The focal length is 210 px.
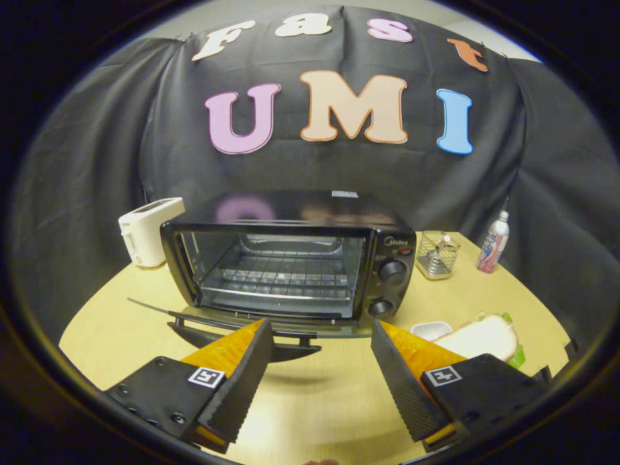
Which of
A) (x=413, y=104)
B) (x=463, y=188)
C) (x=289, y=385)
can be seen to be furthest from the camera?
(x=463, y=188)

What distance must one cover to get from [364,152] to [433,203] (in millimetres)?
356

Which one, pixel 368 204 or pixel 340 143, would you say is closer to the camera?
pixel 368 204

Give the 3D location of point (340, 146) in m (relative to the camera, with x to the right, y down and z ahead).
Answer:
(0.098, -0.340, 0.671)

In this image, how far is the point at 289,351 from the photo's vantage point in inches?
6.42

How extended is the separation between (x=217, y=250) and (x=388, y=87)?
0.786 meters

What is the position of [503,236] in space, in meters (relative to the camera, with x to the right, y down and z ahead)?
(0.517, 0.005, 0.391)

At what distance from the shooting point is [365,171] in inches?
27.71

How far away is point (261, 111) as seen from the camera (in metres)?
0.623

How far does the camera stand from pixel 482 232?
75.7cm

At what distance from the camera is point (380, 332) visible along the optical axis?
0.382 ft

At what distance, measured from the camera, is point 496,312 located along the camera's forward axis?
29.2 cm

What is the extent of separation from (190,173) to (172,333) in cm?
72.0

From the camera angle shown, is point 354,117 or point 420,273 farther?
point 354,117

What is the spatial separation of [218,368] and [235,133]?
808mm

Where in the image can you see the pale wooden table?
[322,400]

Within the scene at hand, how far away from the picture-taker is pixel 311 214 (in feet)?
0.927

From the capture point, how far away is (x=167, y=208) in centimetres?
50.4
